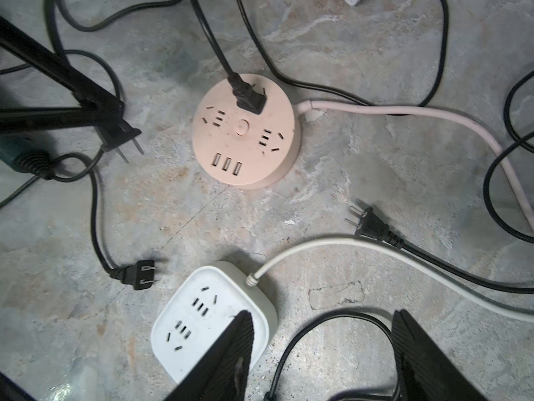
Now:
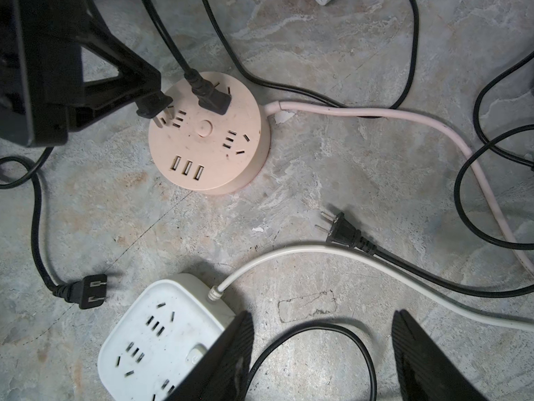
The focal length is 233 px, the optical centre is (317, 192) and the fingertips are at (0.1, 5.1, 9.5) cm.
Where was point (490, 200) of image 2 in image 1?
[520, 197]
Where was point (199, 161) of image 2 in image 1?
[237, 158]
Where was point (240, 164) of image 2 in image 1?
[275, 160]
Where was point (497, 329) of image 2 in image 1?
[525, 325]
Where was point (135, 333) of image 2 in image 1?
[183, 313]
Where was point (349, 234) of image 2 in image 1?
[377, 228]
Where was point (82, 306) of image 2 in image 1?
[135, 287]
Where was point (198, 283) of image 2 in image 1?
[236, 270]
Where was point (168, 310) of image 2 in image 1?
[211, 294]
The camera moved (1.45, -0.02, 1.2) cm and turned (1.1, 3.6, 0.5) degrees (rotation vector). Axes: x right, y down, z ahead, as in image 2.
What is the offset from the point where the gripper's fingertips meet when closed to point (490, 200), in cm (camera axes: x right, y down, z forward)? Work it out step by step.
In image 1: (520, 197)
Lens distortion: small
Without the rotation = (520, 197) rotated by (-1.1, -3.6, -0.5) degrees = (496, 199)
Parallax in x = 496 - 490 = 6 px, too small to triangulate
Estimated depth ≈ 22.1 cm
Right of the camera = (x - centre x) * depth / focal length = (490 - 317) * 22.1 / 233 = 16.4 cm
Down from the camera = (y - centre y) * depth / focal length = (200 - 192) * 22.1 / 233 = 0.8 cm
Offset = (right, down, depth) - fingertips = (16.4, 0.8, 22.1) - (0.1, 5.1, 9.5) = (16.3, -4.3, 12.6) cm
Between the fingers? no
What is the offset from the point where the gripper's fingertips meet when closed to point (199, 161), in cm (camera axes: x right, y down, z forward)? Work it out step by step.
In image 1: (237, 158)
Lens distortion: small
Without the rotation = (237, 158) rotated by (-1.1, -3.6, -0.5) degrees = (220, 163)
Parallax in x = 220 - 199 = 21 px
Pixels from centre = 220 - 317 = -97 px
Depth = (focal length * move right - pixels from centre * move ahead) / parallax = (233 * 1.45 - (-97) * 1.2) / 21 = (337.85 - (-116.4)) / 21 = 454.25 / 21 = 21.6 cm
Right of the camera ≈ -11.0 cm
Down from the camera ≈ -2.6 cm
Offset = (right, down, depth) - fingertips = (-11.0, -2.6, 21.6) - (0.1, 5.1, 9.5) = (-11.1, -7.7, 12.1) cm
Between the fingers? no
